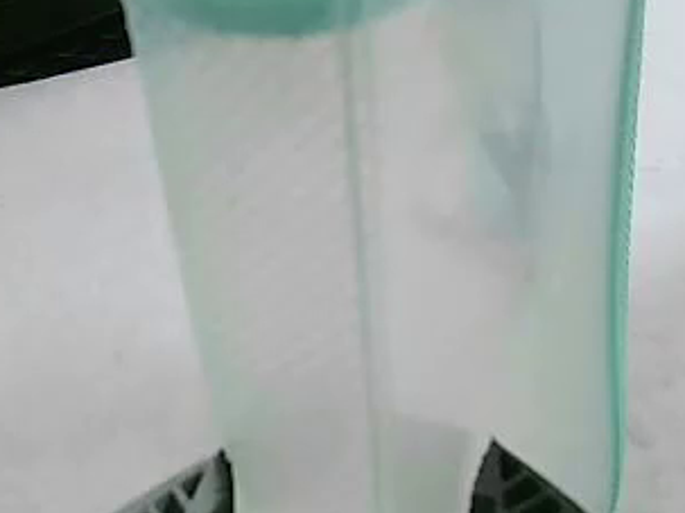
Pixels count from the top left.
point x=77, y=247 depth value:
367 millimeters
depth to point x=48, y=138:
418 millimeters
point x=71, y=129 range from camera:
421 millimeters
